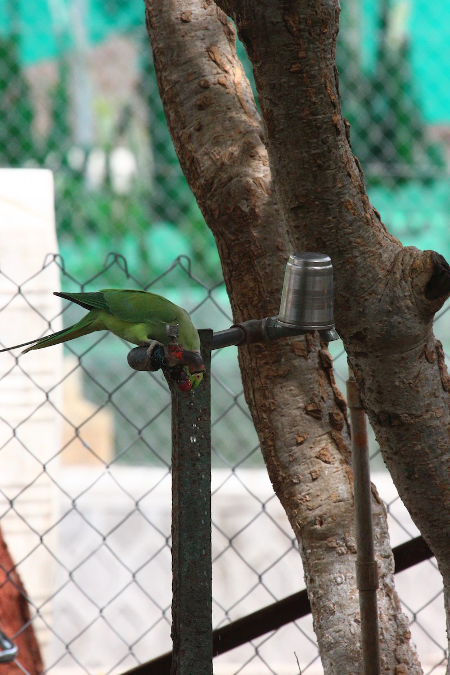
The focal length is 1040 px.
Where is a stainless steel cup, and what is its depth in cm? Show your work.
Pixel: (307, 292)
Edge pixels: (305, 329), (310, 253)
Size in pixels = √((310 - 305)² + (329 - 253)²) = 76 px
True size ≈ 9.7 cm
Distance = focal length · true size / size in pixels = 1040 · 9.7 / 76 = 132.7 cm
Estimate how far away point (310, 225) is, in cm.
141.6
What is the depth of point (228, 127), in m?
1.847
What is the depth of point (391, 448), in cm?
149.8
